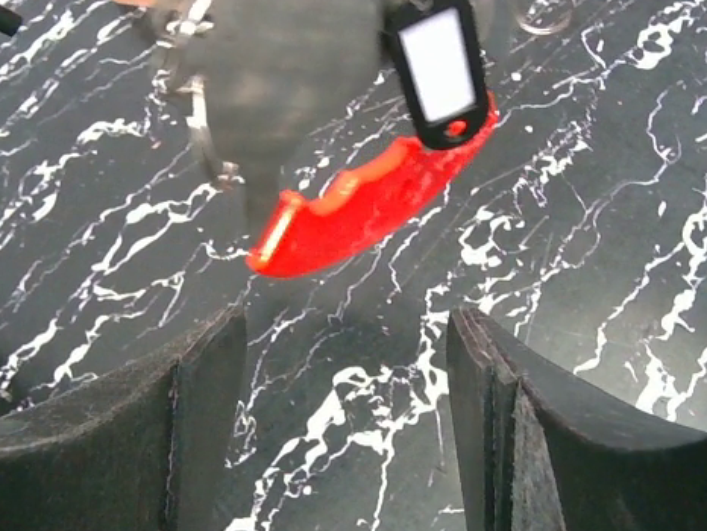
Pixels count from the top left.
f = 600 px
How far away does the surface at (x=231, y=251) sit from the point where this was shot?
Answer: 42.0 centimetres
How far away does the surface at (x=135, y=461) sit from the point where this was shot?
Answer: 7.8 centimetres
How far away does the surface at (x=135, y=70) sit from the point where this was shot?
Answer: 52.8 centimetres
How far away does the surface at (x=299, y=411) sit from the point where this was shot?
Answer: 35.7 centimetres
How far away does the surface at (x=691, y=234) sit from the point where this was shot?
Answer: 34.4 centimetres
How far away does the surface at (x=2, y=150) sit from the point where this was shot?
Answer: 52.4 centimetres
